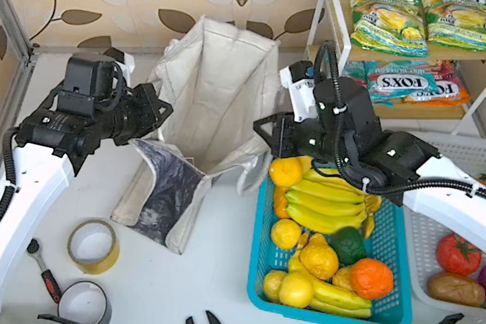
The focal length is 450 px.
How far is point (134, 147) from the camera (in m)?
0.702
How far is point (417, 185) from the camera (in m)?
0.523
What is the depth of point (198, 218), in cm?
92.0
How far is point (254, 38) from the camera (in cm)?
83.7
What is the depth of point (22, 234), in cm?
45.7
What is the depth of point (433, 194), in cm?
51.3
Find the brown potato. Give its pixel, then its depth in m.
(451, 287), 0.787 m
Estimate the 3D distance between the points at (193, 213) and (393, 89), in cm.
46.4
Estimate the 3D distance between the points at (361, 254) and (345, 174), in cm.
31.7
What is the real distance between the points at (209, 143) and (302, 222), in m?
0.263
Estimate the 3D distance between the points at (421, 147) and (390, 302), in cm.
35.3
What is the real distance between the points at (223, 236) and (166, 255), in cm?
11.7
